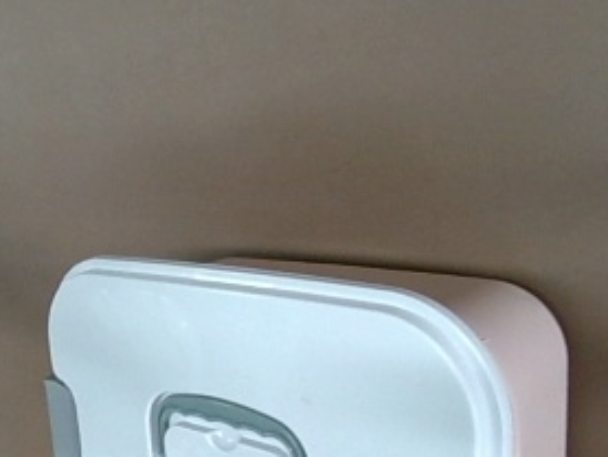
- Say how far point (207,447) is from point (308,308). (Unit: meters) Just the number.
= 0.121
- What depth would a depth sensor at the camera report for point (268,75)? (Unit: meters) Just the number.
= 0.612
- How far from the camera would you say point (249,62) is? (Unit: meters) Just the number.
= 0.620
